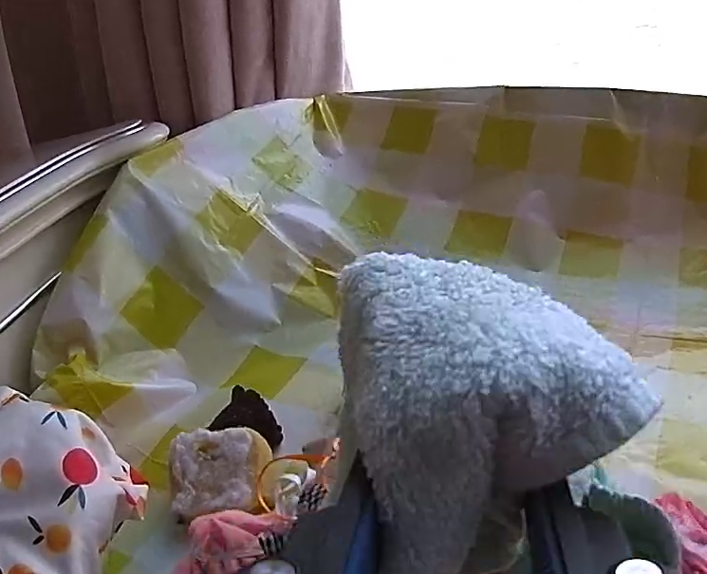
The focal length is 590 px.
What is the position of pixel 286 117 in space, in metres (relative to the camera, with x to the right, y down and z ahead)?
(-0.081, -0.192, 0.645)

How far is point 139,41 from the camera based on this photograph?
0.549 metres

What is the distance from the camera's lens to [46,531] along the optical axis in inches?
8.25

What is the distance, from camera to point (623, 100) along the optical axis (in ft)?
1.718

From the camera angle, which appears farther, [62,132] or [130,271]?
[62,132]

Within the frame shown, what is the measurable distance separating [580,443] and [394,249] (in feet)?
1.588

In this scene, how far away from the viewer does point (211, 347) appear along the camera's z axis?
49.3cm

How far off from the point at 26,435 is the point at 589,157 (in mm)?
529

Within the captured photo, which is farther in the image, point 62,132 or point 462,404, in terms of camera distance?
point 62,132

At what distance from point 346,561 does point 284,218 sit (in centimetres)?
50.3

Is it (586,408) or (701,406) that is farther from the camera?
(701,406)

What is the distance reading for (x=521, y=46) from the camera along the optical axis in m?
0.614

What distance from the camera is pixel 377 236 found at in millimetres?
585

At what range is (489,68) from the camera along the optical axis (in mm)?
640

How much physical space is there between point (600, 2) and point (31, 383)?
0.676m

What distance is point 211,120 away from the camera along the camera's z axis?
1.926 feet

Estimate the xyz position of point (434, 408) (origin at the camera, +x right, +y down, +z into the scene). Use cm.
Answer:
(1.3, 2.1, 9.7)
